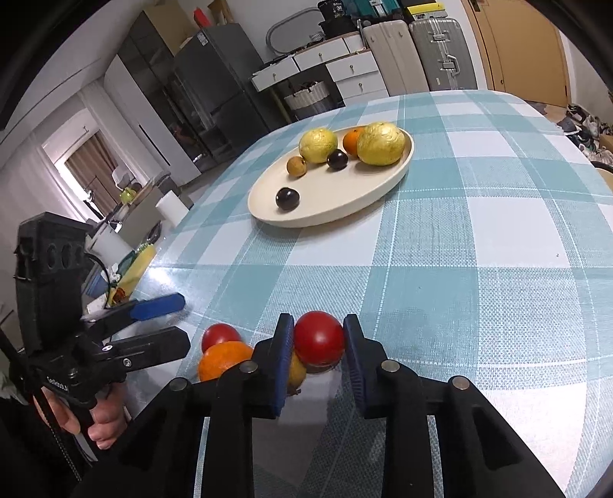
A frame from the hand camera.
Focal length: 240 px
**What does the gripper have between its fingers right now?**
It has a shiny, round red object that looks like a tomato between its fingers.

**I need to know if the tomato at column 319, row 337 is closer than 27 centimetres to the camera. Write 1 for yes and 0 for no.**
1

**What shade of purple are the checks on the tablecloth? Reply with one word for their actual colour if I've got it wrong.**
Blue

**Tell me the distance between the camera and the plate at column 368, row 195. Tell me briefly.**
About 18.6 centimetres from the camera.

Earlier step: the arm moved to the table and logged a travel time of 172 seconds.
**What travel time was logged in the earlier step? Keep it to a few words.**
172 seconds

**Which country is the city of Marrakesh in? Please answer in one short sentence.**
Marrakesh is in Morocco.

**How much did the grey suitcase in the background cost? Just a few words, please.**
Can't tell from the photo.

